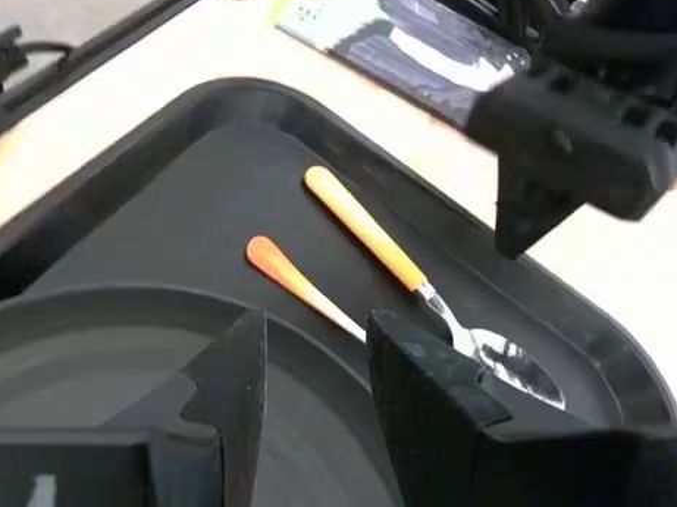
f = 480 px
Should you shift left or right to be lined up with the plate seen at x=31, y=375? I'm going with left.
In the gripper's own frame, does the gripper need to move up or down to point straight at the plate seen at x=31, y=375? Shift down.
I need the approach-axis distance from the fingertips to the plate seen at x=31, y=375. Looks like 62 millimeters.
